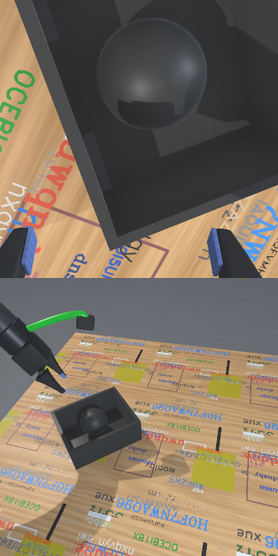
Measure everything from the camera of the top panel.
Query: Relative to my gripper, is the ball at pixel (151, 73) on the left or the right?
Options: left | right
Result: right
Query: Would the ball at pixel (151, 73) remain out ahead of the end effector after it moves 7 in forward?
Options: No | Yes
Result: No
